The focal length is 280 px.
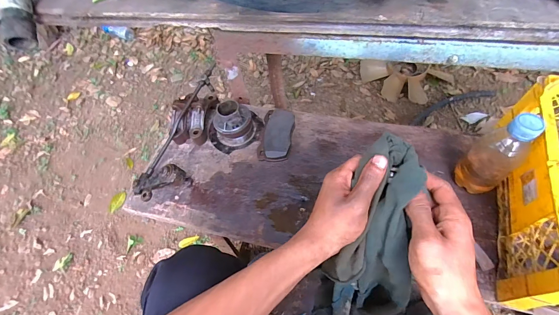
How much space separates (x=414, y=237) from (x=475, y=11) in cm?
35.0

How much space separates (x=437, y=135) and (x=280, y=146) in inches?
11.62

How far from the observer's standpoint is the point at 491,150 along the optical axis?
1.311 ft

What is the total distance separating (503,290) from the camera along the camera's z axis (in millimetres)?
378

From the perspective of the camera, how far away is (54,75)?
124.9 cm

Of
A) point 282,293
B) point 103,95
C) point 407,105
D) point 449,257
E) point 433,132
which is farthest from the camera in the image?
point 103,95

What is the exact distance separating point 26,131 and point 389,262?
4.606 feet

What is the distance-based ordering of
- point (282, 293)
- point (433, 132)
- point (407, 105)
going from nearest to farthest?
point (282, 293) < point (433, 132) < point (407, 105)

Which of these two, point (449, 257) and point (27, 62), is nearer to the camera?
point (449, 257)

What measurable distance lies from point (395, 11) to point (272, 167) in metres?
0.322

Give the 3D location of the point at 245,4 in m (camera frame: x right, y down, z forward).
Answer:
(-0.044, -0.197, 0.361)

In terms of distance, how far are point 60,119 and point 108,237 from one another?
23.14 inches

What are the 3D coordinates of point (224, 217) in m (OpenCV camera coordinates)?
(-0.096, 0.106, 0.490)

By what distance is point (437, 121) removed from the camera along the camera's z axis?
1039 millimetres

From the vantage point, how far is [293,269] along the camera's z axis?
0.982ft

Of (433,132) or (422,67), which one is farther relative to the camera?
(422,67)

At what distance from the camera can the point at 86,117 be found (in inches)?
45.54

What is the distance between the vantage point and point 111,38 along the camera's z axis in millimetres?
1308

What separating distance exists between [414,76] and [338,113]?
33.5 cm

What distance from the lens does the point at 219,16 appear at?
45.9 centimetres

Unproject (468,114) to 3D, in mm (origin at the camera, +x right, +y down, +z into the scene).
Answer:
(690, -156, 1020)

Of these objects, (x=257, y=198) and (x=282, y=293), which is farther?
(x=257, y=198)

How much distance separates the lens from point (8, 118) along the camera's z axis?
1.139 m
